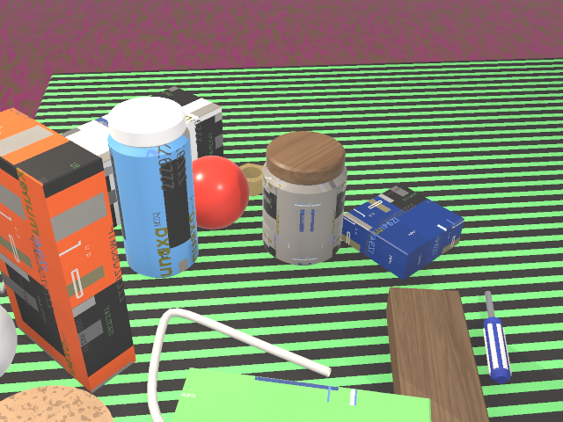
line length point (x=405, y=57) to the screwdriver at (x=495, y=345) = 88.2 inches
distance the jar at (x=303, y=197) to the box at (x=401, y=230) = 3.9 inches
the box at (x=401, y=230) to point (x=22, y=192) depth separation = 7.4 inches
